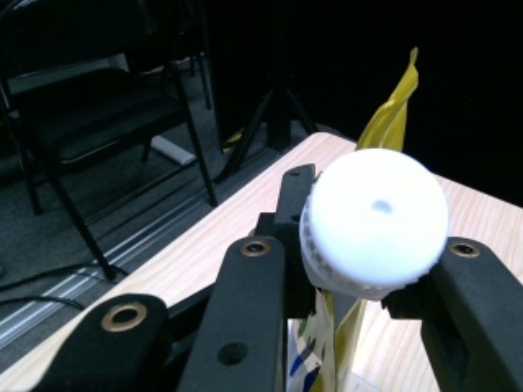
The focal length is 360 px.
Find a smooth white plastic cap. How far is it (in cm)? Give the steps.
Location: (373, 219)
Edge pixels: (356, 296), (393, 151)
Apparent size = sqrt((393 - 356)**2 + (296 - 151)**2) = 150 px
Actual size ~ 3.2 cm
Distance = focal length * actual size / apparent size = 360 * 3.2 / 150 = 7.7 cm
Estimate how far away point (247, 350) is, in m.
0.052
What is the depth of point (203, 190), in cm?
139.3
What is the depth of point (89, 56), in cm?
80.9
